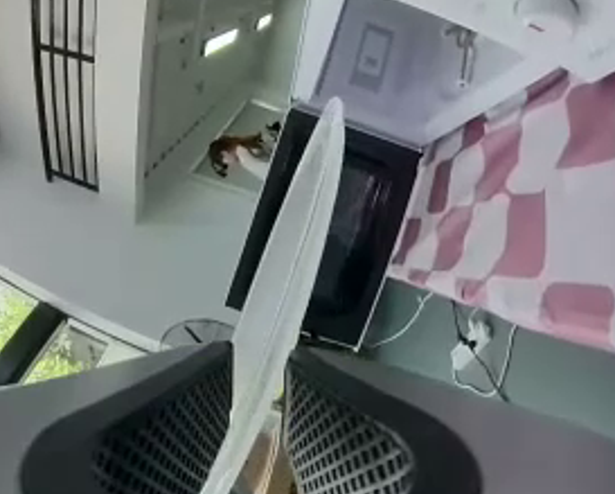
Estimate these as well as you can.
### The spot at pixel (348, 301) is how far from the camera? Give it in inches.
23.6

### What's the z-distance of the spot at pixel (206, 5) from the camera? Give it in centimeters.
270.8

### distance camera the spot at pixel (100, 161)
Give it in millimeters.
2737

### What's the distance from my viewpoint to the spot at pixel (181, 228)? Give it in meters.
3.287

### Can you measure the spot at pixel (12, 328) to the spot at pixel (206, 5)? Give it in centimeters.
362.8

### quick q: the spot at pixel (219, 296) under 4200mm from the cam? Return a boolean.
True

